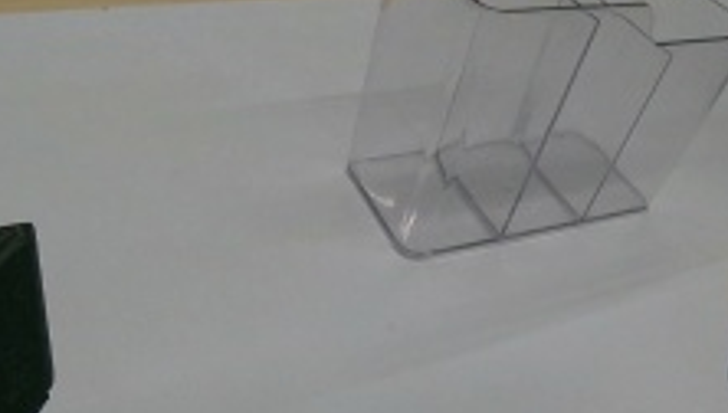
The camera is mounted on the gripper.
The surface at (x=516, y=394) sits 0.227 metres from the camera.
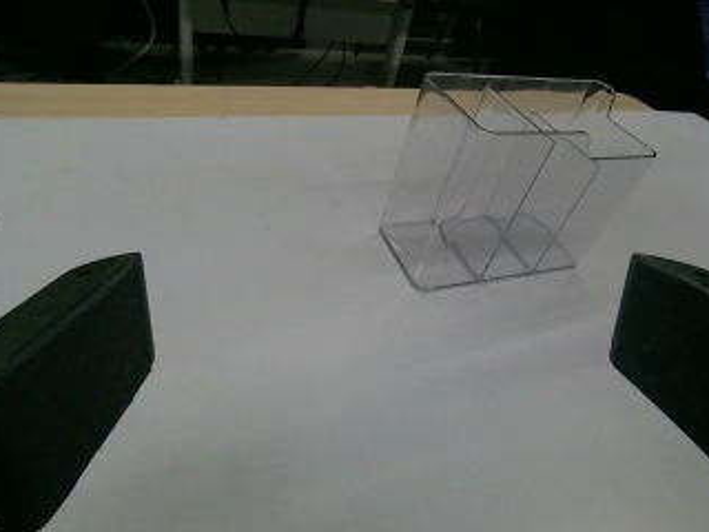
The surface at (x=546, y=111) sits 0.284 metres from the camera.
